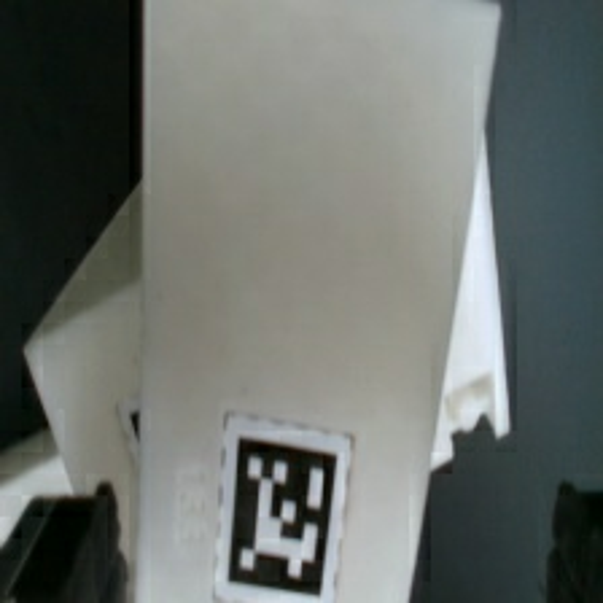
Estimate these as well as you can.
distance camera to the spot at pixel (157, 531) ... 8.4cm.
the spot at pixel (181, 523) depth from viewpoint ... 8.4cm.
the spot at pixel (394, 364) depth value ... 7.9cm.
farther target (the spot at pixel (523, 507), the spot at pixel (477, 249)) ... The spot at pixel (523, 507).
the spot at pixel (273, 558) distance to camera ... 8.7cm.
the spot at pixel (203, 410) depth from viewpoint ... 7.9cm.
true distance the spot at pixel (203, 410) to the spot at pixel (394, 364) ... 3.6cm.
